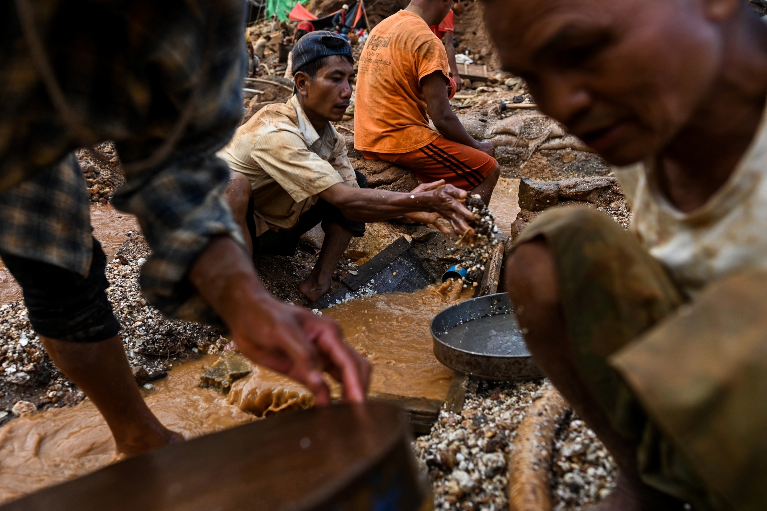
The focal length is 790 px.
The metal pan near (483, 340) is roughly 0.4 m across.
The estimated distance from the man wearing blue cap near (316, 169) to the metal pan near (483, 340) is 0.9 m.
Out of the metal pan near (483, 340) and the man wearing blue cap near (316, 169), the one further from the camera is the man wearing blue cap.
